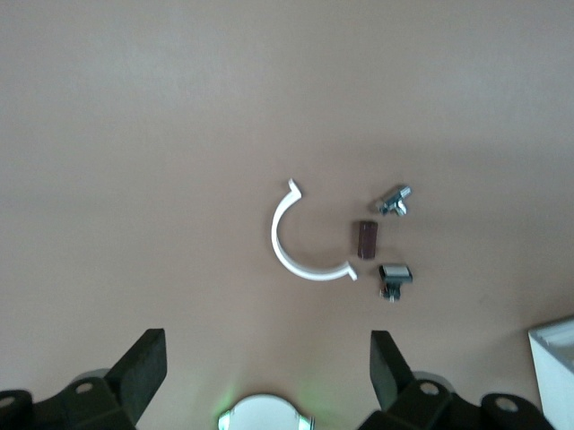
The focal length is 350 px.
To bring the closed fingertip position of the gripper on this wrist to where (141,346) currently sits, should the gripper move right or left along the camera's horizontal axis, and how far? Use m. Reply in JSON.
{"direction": "left", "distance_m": 0.048}

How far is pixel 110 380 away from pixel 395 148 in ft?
1.689

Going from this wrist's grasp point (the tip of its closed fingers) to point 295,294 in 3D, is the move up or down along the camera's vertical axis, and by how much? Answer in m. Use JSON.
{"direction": "down", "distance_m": 0.074}

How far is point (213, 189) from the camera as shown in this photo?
0.568 metres

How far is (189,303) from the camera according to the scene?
63.4 cm

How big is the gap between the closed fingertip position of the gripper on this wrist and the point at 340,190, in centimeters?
42.7

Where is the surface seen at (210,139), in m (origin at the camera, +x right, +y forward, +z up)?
(-0.124, 0.543, 0.125)

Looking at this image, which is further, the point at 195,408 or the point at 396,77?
the point at 195,408

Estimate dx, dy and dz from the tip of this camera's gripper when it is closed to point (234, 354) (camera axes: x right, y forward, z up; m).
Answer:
(-0.096, 0.504, -0.199)

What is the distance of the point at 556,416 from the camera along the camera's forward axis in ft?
2.078

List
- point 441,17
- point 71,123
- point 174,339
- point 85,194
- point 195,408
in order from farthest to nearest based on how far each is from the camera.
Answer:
1. point 195,408
2. point 174,339
3. point 85,194
4. point 71,123
5. point 441,17

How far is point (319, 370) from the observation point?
0.678 m

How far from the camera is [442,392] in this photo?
102mm

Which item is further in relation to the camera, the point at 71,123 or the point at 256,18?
the point at 71,123

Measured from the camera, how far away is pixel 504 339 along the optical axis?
65.4 cm

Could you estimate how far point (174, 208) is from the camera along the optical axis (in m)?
0.578

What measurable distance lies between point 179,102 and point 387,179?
0.345 meters

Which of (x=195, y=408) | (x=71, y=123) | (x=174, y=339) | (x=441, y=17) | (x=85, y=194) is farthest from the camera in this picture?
(x=195, y=408)

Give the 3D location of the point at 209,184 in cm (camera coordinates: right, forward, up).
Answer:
(-13.1, 56.6, 5.5)

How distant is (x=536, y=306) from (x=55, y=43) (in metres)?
0.907

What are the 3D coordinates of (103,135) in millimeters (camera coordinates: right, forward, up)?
(-293, 542, 131)

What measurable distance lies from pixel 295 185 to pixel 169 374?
0.456 meters

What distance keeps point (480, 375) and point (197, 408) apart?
1.879 feet

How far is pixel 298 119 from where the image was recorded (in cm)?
53.3

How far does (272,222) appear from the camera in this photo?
58.5cm

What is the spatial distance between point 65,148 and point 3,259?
0.807 ft

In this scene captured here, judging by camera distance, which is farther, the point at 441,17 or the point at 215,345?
the point at 215,345
